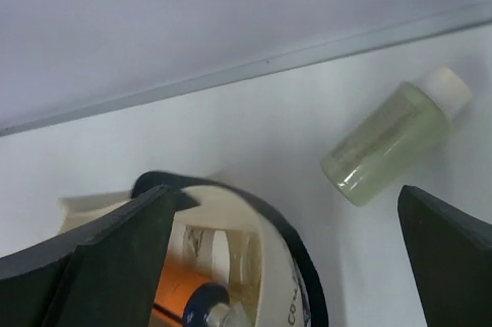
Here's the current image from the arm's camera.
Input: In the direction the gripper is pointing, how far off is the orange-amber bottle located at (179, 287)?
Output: Approximately 0.067 metres
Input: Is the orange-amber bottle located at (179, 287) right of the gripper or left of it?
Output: Left
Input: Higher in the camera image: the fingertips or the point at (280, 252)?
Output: The fingertips
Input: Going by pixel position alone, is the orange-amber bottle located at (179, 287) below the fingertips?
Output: Yes
